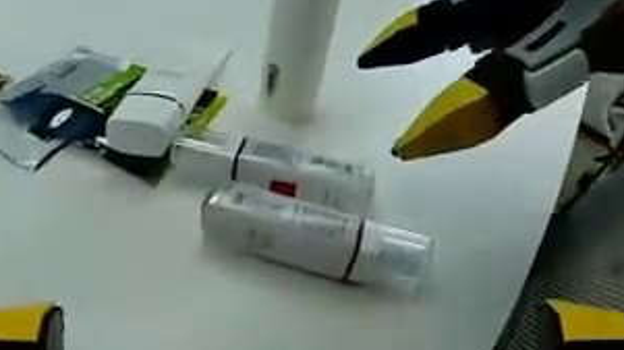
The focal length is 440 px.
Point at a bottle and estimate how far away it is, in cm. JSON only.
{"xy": [326, 243], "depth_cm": 21.4}
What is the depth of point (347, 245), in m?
0.214
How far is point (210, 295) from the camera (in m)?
0.203
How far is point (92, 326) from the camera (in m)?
0.171
